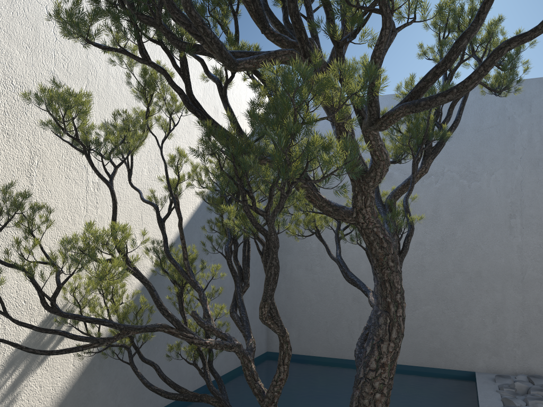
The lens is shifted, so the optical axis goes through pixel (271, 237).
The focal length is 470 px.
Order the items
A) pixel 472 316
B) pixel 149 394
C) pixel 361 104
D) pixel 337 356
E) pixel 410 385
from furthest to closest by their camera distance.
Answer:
pixel 337 356
pixel 472 316
pixel 410 385
pixel 149 394
pixel 361 104

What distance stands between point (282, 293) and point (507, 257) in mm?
2277

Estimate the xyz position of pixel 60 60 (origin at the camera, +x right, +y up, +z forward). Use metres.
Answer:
(-1.15, 0.96, 2.55)

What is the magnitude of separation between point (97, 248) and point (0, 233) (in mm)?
841

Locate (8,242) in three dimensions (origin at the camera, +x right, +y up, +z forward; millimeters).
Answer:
(-1265, -24, 2253)

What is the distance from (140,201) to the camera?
3.19 meters

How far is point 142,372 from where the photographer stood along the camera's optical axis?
3.21 metres

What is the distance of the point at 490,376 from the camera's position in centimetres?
431

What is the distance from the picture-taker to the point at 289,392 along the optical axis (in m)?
3.93

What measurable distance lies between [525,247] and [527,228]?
0.18 meters

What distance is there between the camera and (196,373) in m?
3.86

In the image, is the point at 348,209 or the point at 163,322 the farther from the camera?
the point at 163,322

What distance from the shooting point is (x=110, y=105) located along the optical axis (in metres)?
2.91

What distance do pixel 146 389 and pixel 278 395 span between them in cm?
154

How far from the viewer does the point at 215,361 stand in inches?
163

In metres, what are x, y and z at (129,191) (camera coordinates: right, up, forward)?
(-0.93, 0.30, 3.08)

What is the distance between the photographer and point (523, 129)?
4.36 m

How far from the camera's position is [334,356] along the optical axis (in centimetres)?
498

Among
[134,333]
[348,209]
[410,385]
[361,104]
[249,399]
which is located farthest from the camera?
[410,385]

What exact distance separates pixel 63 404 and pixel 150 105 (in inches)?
66.3

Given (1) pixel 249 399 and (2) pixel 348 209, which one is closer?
(2) pixel 348 209

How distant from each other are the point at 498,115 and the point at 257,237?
3.62 m

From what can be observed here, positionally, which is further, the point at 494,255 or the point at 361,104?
the point at 494,255
